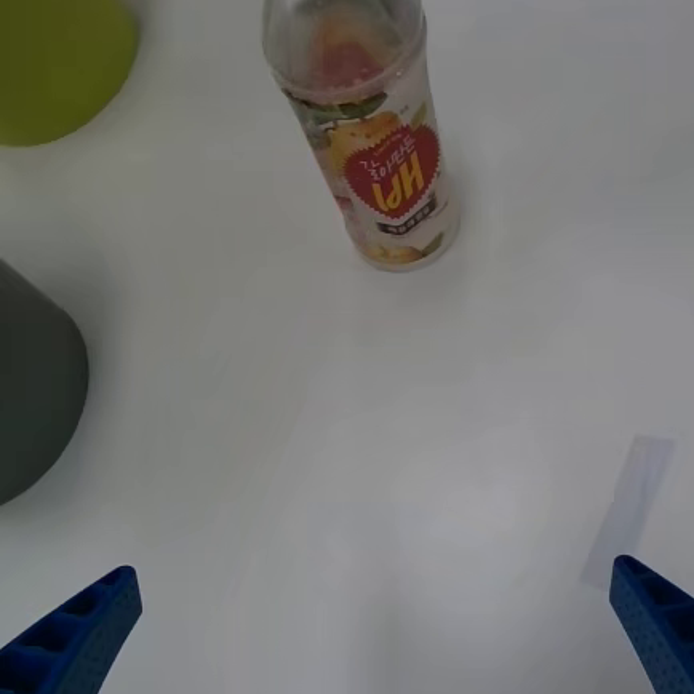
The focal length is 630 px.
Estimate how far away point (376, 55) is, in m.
0.242
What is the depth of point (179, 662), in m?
0.347
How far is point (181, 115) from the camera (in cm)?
46.2
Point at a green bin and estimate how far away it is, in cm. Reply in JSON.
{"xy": [51, 23], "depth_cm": 41.7}
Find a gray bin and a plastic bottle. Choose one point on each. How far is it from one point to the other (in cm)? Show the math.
Gray bin: at (27, 392), depth: about 36.0 cm
Plastic bottle: at (360, 112), depth: about 25.8 cm
Difference in the image plane: about 22.6 cm
Depth difference = 36.0 - 25.8 = 10.2 cm
Distance = sqrt(difference in the image plane^2 + depth difference^2) = sqrt(22.6^2 + 10.2^2) = 24.8 cm
